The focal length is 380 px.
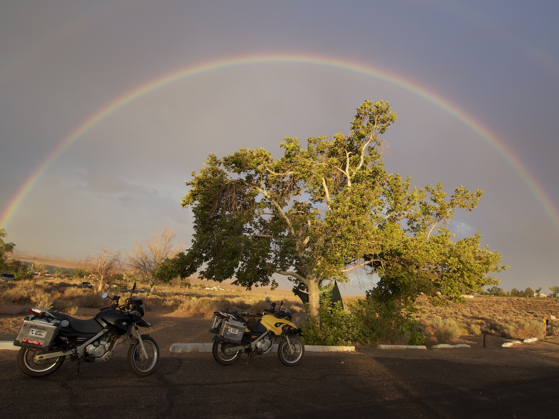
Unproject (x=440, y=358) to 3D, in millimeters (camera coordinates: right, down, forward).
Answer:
(5196, 4812, 12262)

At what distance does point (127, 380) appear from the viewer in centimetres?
630

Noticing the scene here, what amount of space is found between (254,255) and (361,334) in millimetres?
5248

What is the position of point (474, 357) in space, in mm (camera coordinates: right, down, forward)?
(6731, 5116, 13125)

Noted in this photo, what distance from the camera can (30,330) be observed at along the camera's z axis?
18.9 ft

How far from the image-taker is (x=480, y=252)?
699 inches

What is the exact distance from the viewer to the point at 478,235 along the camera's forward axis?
1843 centimetres

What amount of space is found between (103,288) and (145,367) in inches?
1327

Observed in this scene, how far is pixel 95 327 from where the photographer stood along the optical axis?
6.43 m

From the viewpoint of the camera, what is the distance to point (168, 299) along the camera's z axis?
28620mm

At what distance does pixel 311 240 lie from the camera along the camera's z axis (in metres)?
16.1

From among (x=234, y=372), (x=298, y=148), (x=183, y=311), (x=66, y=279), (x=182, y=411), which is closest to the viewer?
(x=182, y=411)

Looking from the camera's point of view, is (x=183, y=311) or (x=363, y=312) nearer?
(x=363, y=312)

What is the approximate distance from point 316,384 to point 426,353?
7868 mm

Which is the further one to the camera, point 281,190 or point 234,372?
point 281,190

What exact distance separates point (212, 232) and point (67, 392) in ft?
38.6

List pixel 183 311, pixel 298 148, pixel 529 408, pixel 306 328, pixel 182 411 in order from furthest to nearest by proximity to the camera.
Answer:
pixel 183 311, pixel 298 148, pixel 306 328, pixel 529 408, pixel 182 411

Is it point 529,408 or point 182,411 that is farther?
point 529,408

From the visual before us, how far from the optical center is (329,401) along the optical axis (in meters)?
6.03

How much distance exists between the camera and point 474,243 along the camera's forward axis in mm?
18179

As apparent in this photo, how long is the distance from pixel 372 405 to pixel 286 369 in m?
2.93

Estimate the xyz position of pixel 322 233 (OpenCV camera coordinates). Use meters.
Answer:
(1.76, 0.98, 15.38)

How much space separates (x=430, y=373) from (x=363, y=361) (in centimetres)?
175
